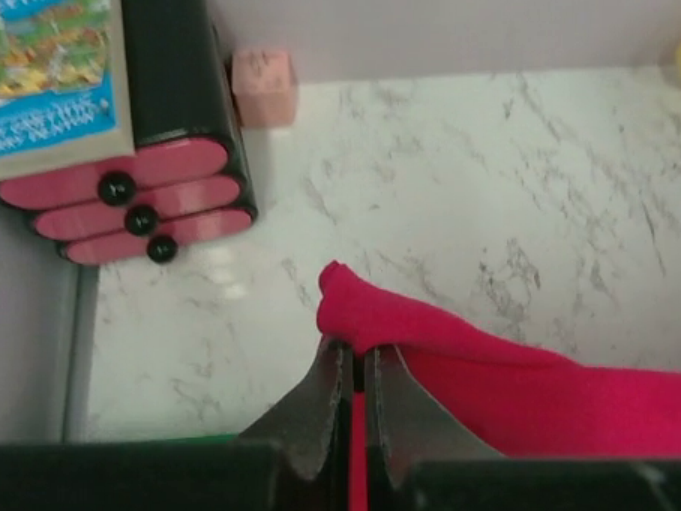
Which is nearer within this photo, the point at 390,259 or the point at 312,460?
the point at 312,460

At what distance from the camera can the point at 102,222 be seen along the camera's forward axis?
537mm

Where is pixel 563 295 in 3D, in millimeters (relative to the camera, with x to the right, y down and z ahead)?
(228, 41, 590)

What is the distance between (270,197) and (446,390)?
0.514 meters

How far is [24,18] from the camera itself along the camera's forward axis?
18.47 inches

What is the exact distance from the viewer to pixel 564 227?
2.037 ft

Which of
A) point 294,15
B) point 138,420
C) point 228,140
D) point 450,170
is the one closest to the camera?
point 228,140

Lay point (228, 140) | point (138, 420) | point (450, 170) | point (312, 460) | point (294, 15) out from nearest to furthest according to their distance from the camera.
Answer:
1. point (312, 460)
2. point (228, 140)
3. point (138, 420)
4. point (294, 15)
5. point (450, 170)

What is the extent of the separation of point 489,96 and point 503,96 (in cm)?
1.6

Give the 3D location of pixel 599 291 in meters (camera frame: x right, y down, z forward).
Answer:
(0.266, 0.037, 0.591)

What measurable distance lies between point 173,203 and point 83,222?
80 millimetres

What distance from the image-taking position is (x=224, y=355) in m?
0.578

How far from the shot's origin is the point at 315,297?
1.961 ft

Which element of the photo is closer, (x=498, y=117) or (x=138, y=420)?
(x=138, y=420)

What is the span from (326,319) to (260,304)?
458mm

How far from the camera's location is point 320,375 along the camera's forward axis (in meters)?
0.106

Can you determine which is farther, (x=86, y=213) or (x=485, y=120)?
(x=485, y=120)

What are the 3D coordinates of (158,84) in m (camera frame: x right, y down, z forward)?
(-0.147, -0.138, 0.482)

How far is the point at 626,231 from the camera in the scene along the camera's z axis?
616 mm

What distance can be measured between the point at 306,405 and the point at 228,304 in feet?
1.698

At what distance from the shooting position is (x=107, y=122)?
16.59 inches

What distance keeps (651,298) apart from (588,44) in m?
0.302

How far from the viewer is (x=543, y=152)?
2.158ft
